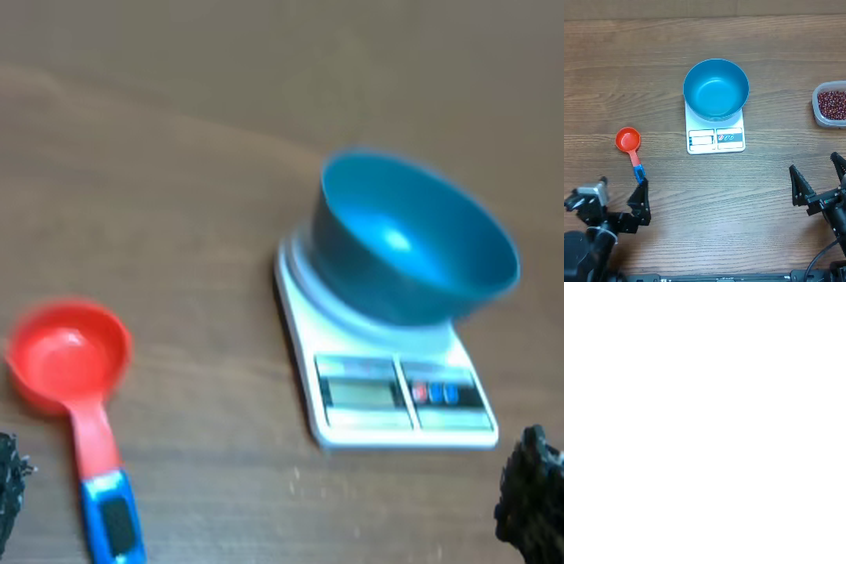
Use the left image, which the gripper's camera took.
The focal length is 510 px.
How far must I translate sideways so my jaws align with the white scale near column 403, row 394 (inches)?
Right 3.8 in.
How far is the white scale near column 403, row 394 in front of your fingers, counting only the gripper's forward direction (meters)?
0.225 m.
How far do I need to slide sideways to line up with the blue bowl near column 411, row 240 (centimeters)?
Right 12.9 cm.
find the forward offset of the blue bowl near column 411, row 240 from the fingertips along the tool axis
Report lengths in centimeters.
37.0 cm.
